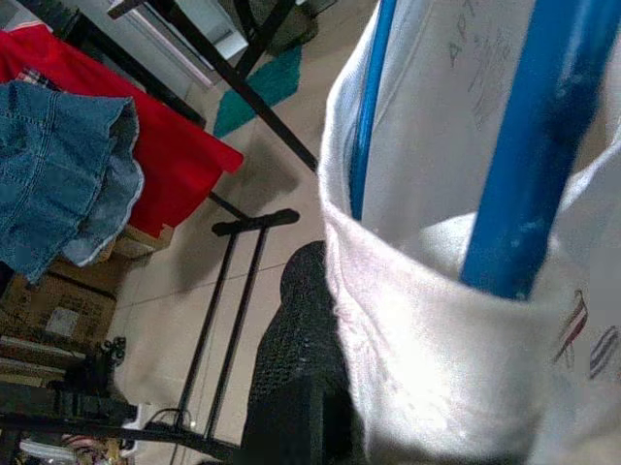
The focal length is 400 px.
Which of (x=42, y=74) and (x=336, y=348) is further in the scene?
(x=42, y=74)

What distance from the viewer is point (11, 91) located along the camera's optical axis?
27.96 inches

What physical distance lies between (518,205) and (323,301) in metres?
0.037

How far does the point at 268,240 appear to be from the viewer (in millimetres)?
1208

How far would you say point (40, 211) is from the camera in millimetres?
800

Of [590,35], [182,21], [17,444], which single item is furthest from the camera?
[17,444]

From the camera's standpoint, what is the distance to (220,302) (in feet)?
3.985

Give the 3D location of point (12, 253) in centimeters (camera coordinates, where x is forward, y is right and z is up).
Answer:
(82.3, -64.4, -4.4)

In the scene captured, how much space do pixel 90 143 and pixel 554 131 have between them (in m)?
0.874

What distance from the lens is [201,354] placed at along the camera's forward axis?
1.161 m

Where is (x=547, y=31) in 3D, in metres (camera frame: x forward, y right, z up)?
(0.061, 0.036, 0.031)

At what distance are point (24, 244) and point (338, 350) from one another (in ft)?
3.216

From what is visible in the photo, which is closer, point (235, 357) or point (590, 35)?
point (590, 35)

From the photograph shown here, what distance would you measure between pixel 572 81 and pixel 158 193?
102.8 centimetres

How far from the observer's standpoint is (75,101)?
732 mm

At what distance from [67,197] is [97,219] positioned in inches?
2.98

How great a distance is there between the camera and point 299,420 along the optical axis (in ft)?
0.197

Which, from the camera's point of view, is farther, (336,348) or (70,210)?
(70,210)

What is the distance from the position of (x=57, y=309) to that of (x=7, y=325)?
0.156 m

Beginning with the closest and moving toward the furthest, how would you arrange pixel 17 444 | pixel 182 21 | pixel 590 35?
pixel 590 35 → pixel 182 21 → pixel 17 444

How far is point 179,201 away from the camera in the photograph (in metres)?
1.021

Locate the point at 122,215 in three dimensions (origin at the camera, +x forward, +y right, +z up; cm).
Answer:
(87.9, -43.5, 3.8)

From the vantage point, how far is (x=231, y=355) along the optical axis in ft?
3.539
